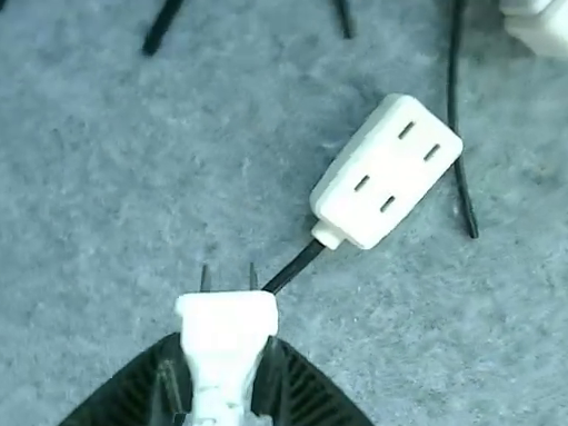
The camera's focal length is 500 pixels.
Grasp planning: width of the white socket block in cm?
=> 3.1
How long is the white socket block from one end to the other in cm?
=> 5.5
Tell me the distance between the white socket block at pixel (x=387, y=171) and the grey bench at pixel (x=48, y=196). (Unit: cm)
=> 12.6
